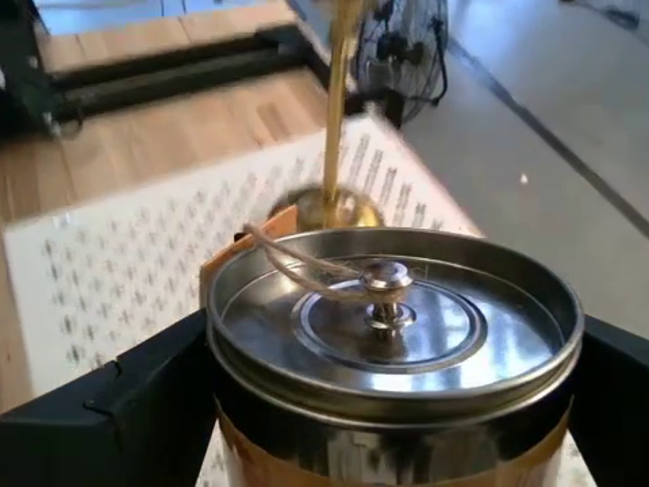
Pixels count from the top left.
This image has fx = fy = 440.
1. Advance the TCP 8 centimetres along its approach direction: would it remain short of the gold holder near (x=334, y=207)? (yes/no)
yes
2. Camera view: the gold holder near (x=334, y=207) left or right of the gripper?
left
